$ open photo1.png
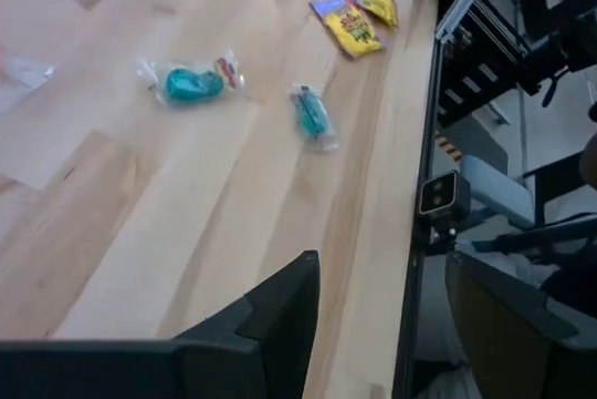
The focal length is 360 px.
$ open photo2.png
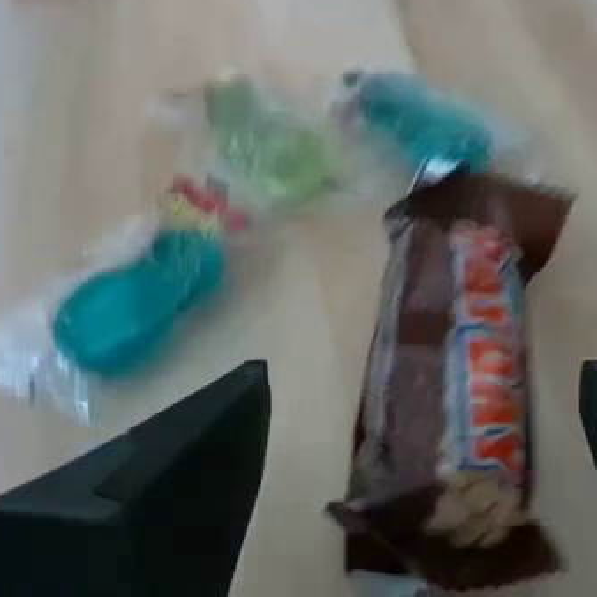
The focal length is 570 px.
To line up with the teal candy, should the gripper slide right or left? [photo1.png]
left

